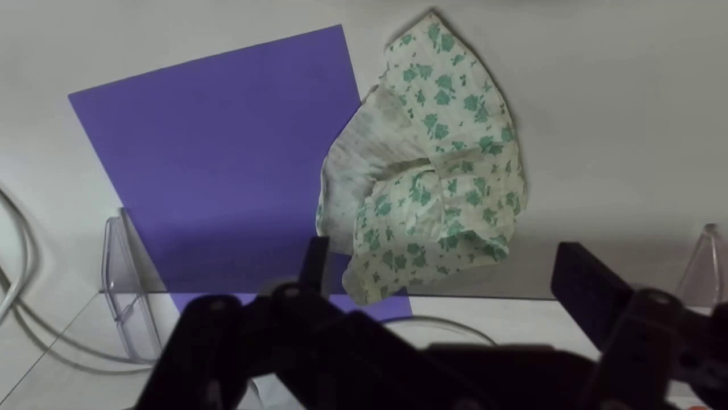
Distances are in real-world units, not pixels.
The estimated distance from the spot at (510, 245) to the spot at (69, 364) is 20.7 inches.
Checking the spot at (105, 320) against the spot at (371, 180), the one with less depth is the spot at (371, 180).
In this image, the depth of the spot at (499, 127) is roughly 14.6 inches.
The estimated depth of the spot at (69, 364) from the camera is 19.4 inches.
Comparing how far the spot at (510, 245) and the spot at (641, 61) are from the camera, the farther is the spot at (510, 245).
